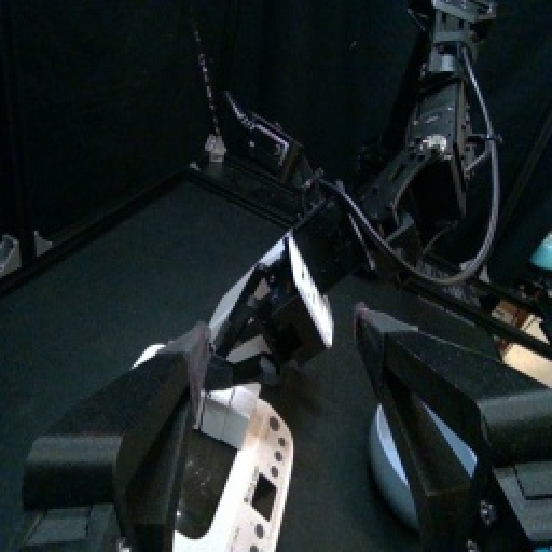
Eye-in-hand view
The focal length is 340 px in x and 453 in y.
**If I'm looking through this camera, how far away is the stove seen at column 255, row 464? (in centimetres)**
~33.0 cm

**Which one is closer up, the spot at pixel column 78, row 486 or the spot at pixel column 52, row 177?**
the spot at pixel column 78, row 486

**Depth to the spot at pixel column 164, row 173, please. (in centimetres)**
~77.6 cm

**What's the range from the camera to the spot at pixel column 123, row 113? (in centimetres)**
~60.3 cm

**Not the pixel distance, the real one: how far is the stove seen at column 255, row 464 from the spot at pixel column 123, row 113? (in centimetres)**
~51.8 cm

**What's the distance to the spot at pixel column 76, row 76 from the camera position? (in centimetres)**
~49.1 cm

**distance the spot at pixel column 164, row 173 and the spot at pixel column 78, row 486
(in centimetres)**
~77.1 cm

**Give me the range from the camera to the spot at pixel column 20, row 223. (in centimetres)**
~43.8 cm

